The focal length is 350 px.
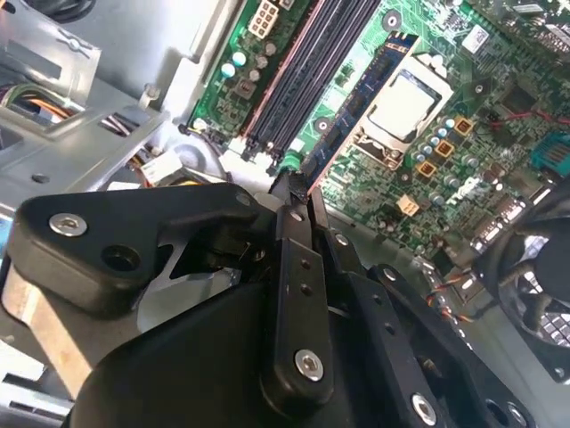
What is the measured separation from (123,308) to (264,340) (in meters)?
0.028

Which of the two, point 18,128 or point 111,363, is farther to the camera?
point 18,128

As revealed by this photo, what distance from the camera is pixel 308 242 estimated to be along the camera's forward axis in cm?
11.5

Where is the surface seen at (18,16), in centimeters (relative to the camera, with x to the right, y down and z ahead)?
(-13.2, -9.8, 17.4)

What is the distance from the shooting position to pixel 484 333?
0.785 ft

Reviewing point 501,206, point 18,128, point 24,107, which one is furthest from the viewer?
point 501,206

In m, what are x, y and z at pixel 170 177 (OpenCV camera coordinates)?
(-0.084, -0.026, 0.261)

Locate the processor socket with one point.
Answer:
[406,99]

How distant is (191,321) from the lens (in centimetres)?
6.9

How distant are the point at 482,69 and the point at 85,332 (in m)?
0.261

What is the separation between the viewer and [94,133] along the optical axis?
18.2cm

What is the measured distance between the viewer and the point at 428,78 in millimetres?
227

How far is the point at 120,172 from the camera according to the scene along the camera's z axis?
239 mm

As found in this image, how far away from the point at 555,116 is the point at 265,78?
204mm

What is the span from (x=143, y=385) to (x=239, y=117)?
21.1cm

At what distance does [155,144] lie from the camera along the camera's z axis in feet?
0.808

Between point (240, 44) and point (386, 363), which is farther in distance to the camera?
point (240, 44)

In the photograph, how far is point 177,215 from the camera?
8.9cm
